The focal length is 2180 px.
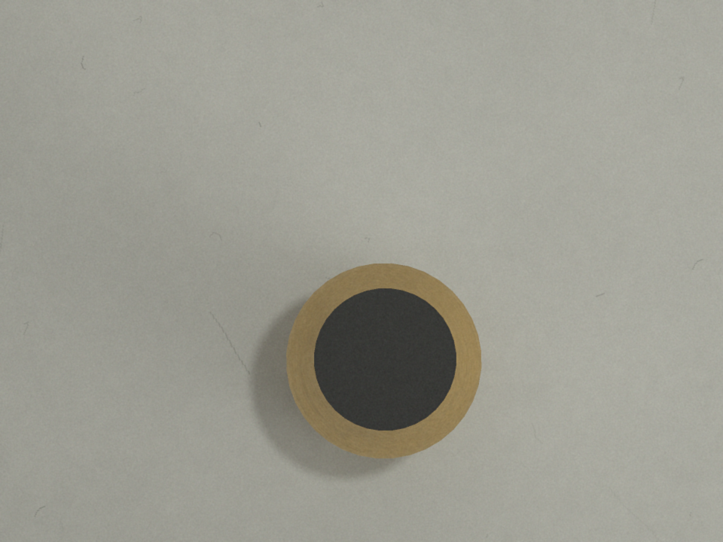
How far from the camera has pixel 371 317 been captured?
1.506 ft

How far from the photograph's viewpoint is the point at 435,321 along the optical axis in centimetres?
45.9

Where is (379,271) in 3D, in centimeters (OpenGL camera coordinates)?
(0.4, 0.0, -49.0)

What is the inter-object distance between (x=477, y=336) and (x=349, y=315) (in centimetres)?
4.5

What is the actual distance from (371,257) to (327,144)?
0.032 m

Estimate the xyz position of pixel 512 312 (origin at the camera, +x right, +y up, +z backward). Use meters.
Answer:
(0.040, -0.011, -0.576)

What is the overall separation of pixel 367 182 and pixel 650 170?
75mm

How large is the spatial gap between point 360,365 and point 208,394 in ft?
0.408

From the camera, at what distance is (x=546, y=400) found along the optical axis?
57.5 cm

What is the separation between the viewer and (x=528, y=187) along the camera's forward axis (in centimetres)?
57.8

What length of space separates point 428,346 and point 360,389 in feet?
0.056

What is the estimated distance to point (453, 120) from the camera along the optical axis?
57.9cm

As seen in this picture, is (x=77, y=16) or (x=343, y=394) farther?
(x=77, y=16)

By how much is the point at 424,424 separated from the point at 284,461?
10.2 centimetres

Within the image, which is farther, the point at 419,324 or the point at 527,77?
the point at 527,77

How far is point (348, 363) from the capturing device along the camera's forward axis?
0.459 metres

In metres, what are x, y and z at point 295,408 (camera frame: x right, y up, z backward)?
(-0.017, -0.036, -0.575)

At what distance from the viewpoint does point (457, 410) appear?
488mm

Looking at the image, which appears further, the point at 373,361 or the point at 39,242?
the point at 39,242

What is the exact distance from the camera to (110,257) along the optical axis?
0.577 metres

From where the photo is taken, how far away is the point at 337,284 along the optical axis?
0.490 meters
